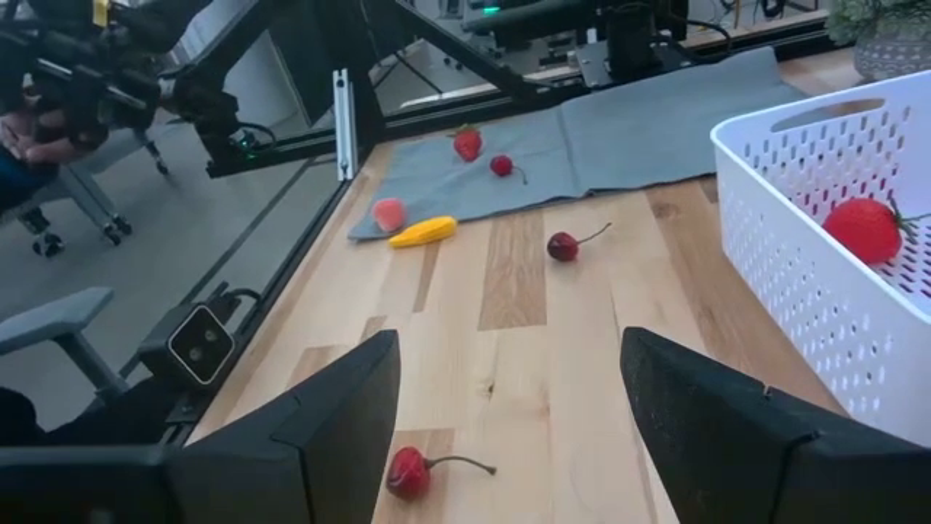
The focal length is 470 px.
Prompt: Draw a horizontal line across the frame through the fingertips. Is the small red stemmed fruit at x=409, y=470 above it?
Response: No.

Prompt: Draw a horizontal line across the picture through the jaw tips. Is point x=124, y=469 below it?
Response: Yes.

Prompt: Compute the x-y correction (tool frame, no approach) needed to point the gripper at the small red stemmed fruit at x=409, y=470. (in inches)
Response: The offset is 1.5 inches left and 4.6 inches down.

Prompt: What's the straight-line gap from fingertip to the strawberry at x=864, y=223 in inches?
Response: About 10.3 inches from the strawberry at x=864, y=223.

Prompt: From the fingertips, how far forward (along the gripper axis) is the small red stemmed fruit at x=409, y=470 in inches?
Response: Roughly 3.2 inches.

